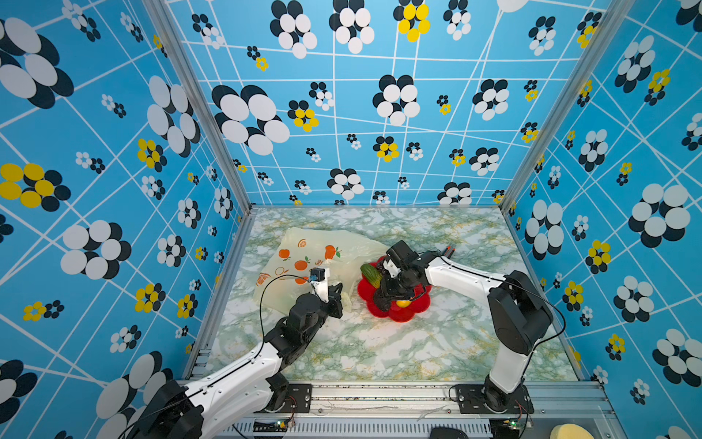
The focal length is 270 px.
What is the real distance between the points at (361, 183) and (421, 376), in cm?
76.9
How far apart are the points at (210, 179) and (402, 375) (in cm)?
93.5
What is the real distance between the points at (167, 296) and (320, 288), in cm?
45.1
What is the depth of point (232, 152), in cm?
104.9
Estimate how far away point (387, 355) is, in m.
0.83
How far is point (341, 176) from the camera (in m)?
1.15
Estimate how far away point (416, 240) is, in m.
1.11
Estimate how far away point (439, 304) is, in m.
0.93
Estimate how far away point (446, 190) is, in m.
1.21
